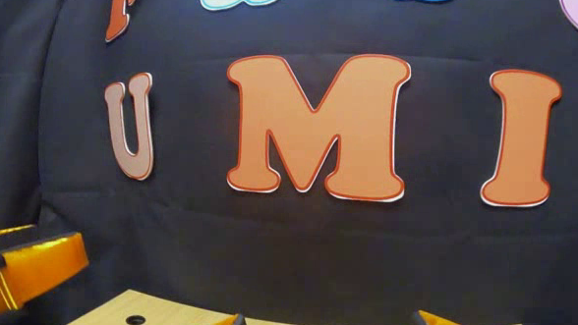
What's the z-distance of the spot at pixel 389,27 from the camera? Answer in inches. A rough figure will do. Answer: 22 in
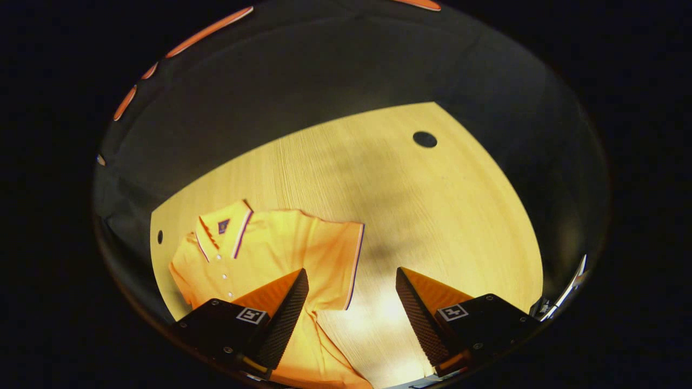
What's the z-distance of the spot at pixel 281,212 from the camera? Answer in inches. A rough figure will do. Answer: 12 in
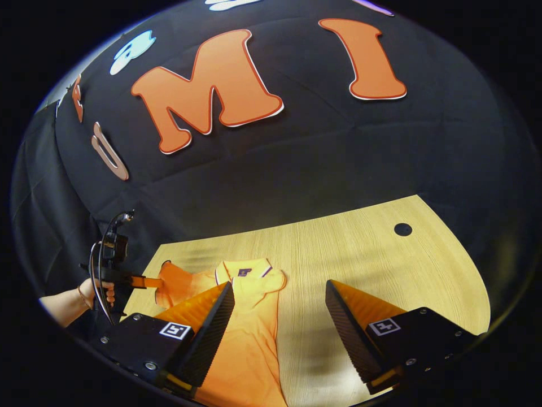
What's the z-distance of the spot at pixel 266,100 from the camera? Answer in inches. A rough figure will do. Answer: 13 in
